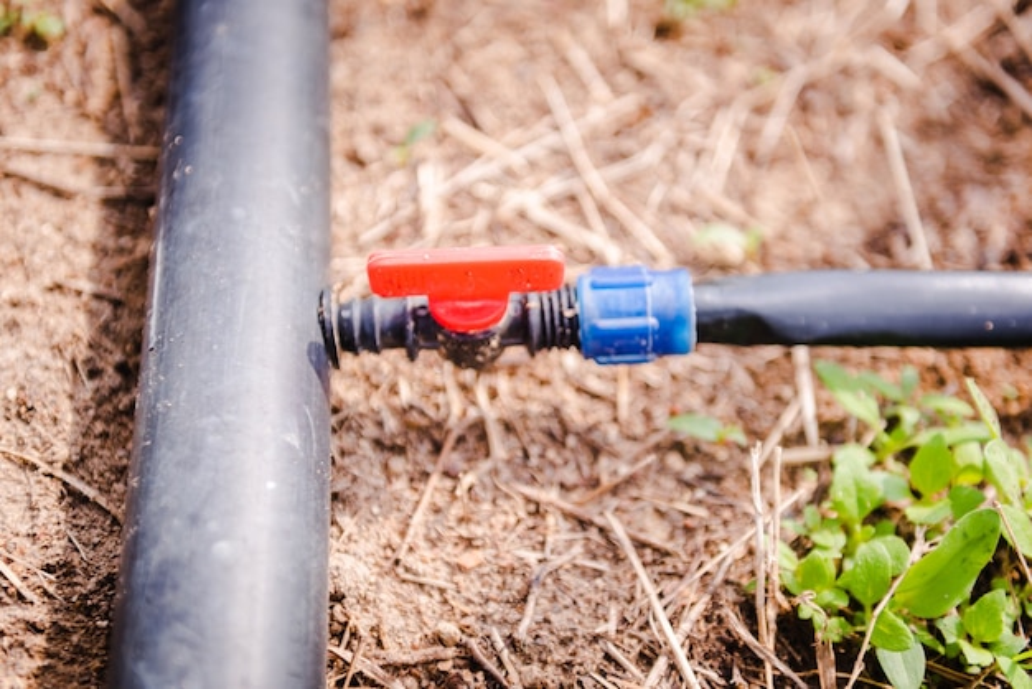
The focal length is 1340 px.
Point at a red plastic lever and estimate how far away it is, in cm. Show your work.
Position in the image: (465, 279)
Endpoints: (370, 282), (562, 276)
Size in the image = √((562 - 370)² + (282 - 276)²) = 192 px
True size ≈ 4.0 cm
Distance = focal length · true size / size in the image = 1340 · 4.0 / 192 = 27.9 cm
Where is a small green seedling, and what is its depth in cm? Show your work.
Position in the image: (708, 429)
Endpoints: (668, 421), (744, 437)
Size in the image = √((744 - 668)² + (437 - 421)²) = 78 px
True size ≈ 1.8 cm
Distance = focal length · true size / size in the image = 1340 · 1.8 / 78 = 30.9 cm
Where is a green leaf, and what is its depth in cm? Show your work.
Position in the image: (950, 566)
Endpoints: (910, 612), (998, 515)
Size in the image = √((998 - 910)² + (612 - 515)²) = 131 px
True size ≈ 2.7 cm
Distance = focal length · true size / size in the image = 1340 · 2.7 / 131 = 27.6 cm
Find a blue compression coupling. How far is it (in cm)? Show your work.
Position in the image: (635, 314)
Endpoints: (579, 314), (694, 312)
Size in the image = √((694 - 579)² + (314 - 312)²) = 115 px
True size ≈ 2.5 cm
Distance = focal length · true size / size in the image = 1340 · 2.5 / 115 = 29.1 cm
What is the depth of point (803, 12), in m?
0.40
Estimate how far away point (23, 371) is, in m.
0.30
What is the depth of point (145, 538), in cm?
25.6
